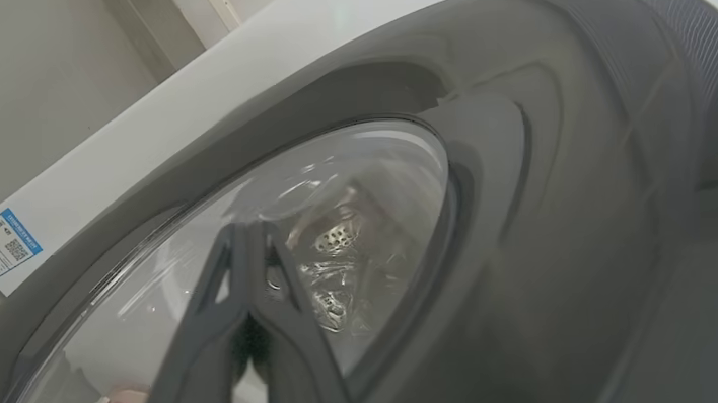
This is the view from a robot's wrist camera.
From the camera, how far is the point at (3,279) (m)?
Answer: 0.535
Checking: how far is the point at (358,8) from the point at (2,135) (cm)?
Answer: 58.3
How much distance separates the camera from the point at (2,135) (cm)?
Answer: 63.8
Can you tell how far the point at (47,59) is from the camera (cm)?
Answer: 76.0
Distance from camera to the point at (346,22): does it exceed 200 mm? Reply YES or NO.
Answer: YES
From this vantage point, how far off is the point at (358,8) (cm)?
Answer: 38.1
